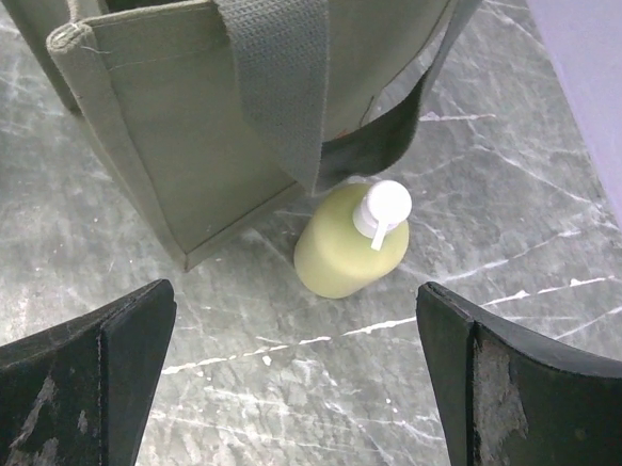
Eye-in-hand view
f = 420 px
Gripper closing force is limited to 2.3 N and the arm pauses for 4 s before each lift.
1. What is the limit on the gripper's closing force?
The gripper's closing force is limited to 2.3 N.
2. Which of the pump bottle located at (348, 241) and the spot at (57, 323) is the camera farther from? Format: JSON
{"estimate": "spot at (57, 323)"}
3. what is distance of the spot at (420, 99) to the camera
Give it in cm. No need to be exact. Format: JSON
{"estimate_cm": 26}
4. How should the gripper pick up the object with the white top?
Grip its body gently, keeping it level
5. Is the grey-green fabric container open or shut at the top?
The fabric container is open at the top.
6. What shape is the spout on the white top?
The spout is a short, narrow, straight stick shape.
